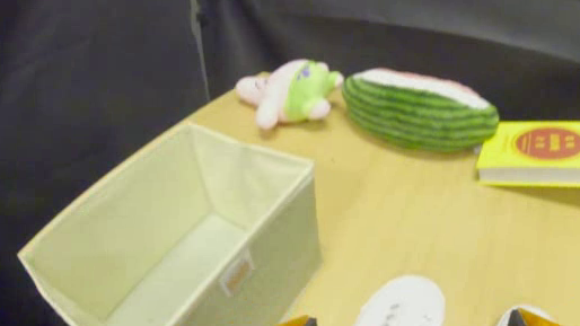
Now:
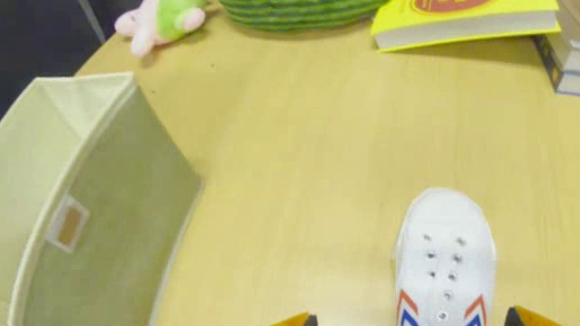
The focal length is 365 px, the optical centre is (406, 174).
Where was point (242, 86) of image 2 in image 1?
[359, 187]
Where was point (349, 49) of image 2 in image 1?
[454, 175]
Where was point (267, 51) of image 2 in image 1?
[383, 159]
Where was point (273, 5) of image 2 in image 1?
[399, 120]
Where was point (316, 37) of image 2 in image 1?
[427, 156]
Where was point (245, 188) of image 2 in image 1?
[359, 280]
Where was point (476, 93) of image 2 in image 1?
[556, 231]
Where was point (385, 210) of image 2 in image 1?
[477, 318]
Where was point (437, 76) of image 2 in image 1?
[527, 212]
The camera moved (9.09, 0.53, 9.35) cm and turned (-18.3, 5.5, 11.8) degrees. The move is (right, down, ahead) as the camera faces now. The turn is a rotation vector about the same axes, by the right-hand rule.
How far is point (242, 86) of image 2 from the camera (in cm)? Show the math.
Match in image 1: (359, 187)
Lens distortion: too large to triangulate
Depth by eye ~ 47.3 cm
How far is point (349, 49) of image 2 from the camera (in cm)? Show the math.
Match in image 1: (454, 175)
Lens distortion: too large to triangulate
Depth by eye ~ 51.6 cm
